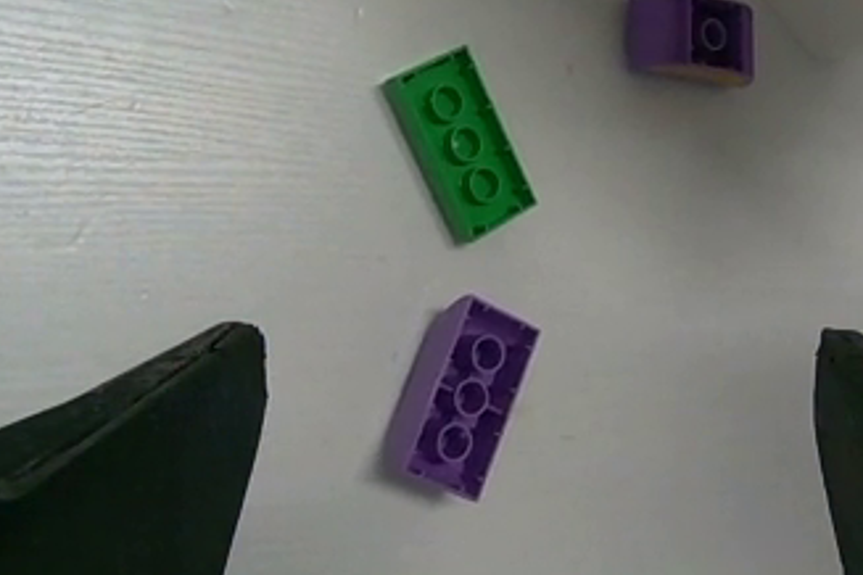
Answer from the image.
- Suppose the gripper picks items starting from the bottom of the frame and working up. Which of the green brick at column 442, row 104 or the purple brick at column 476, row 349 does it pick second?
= the green brick
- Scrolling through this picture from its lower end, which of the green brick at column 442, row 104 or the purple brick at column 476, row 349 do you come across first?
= the purple brick
